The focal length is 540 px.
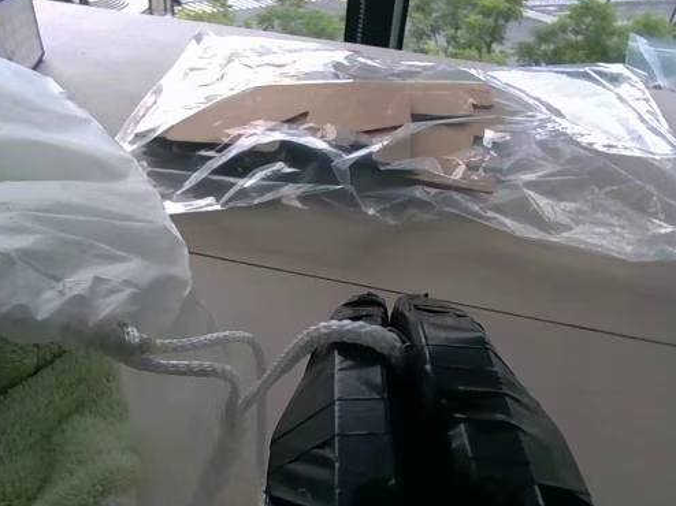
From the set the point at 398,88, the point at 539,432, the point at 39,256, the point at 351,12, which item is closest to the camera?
the point at 539,432

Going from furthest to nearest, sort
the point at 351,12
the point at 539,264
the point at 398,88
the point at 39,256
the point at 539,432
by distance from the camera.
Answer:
the point at 351,12 > the point at 398,88 > the point at 539,264 > the point at 39,256 > the point at 539,432

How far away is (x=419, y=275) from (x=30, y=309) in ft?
0.544

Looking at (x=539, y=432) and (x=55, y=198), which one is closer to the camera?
(x=539, y=432)

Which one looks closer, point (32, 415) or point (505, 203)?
point (32, 415)

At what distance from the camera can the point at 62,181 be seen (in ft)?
0.466

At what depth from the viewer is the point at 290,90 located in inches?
12.65

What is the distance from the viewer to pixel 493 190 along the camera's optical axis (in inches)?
11.14

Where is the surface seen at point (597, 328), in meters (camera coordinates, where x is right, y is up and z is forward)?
(0.101, -0.030, 0.210)

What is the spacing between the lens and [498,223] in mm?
263

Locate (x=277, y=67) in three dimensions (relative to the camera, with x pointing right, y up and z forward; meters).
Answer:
(-0.042, 0.126, 0.371)

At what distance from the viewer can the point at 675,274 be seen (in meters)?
0.238

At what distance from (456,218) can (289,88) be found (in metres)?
0.131

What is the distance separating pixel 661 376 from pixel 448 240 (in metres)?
0.101

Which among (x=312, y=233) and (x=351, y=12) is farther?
(x=351, y=12)

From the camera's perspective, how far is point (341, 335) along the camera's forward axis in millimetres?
75

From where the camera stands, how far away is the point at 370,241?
250mm

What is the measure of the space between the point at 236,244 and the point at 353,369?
7.20 inches

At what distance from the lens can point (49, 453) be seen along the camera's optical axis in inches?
4.75

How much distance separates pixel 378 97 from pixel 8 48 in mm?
279

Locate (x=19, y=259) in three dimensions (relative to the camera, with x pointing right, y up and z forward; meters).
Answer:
(-0.058, -0.001, 0.097)

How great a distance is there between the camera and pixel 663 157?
0.933 feet

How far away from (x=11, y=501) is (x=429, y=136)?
24.7 centimetres
